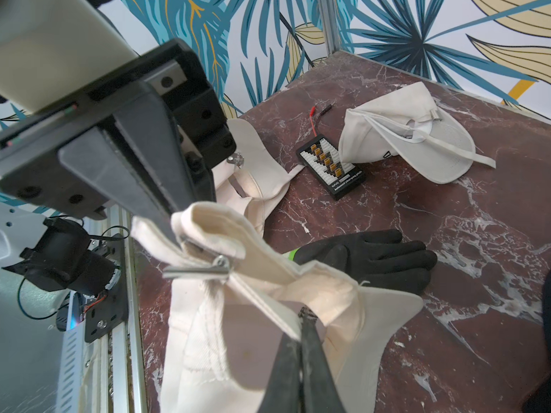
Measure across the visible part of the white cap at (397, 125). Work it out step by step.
True span ≈ 21.9 cm
Endpoints: (346, 113), (474, 143)
Span in the image = √((474 − 346)² + (143 − 113)²) = 131 px
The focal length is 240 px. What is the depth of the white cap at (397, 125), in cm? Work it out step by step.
Depth = focal length × true span ÷ span in the image = 240 × 21.9 ÷ 131 = 40.1 cm
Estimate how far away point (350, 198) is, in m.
0.409
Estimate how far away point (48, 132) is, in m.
0.101
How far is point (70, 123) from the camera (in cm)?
10.3
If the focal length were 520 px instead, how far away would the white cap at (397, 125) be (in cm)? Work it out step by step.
Depth = focal length × true span ÷ span in the image = 520 × 21.9 ÷ 131 = 86.9 cm
